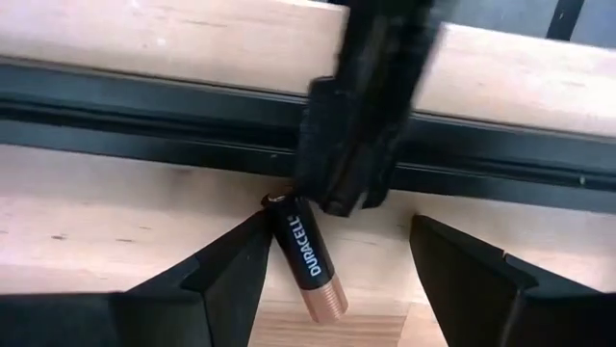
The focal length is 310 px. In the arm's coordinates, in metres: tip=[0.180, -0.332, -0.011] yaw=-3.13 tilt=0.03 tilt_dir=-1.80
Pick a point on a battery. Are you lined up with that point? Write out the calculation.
Battery: at (307, 255)
Going straight down, the gripper lands at: (344, 227)
Error right in the image ≈ -0.012 m
Error up in the image ≈ -0.001 m
Image right, in the arm's axes = (cos(yaw), sin(yaw)) = (cos(-3.13), sin(-3.13)) = (-1.000, -0.012)
Image up, in the arm's axes = (-sin(yaw), cos(yaw)) = (0.012, -1.000)
Move = error right × image right + error up × image up = -0.012 × (-1.000, -0.012) + (-0.001) × (0.012, -1.000) = (0.012, 0.001) m
New position = tip + move = (0.180, -0.332) + (0.012, 0.001) = (0.192, -0.331) m
Distance to move = √(0.012² + 0.001²) = 0.012 m
Lined up (within 0.02 m)? 0.012 < 0.02, so yes
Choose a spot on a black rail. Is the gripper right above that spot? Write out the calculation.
Black rail: at (144, 130)
Going straight down, the gripper lands at: (344, 227)
Error right in the image ≈ -0.057 m
Error up in the image ≈ 0.037 m
Image right, in the arm's axes = (cos(yaw), sin(yaw)) = (cos(-3.13), sin(-3.13)) = (-1.000, -0.012)
Image up, in the arm's axes = (-sin(yaw), cos(yaw)) = (0.012, -1.000)
Move = error right × image right + error up × image up = -0.057 × (-1.000, -0.012) + 0.037 × (0.012, -1.000) = (0.057, -0.036) m
New position = tip + move = (0.180, -0.332) + (0.057, -0.036) = (0.237, -0.368) m
Distance to move = √(0.057² + (-0.036)²) = 0.067 m
Lined up (within 0.02 m)? 0.067 ≥ 0.02, so no
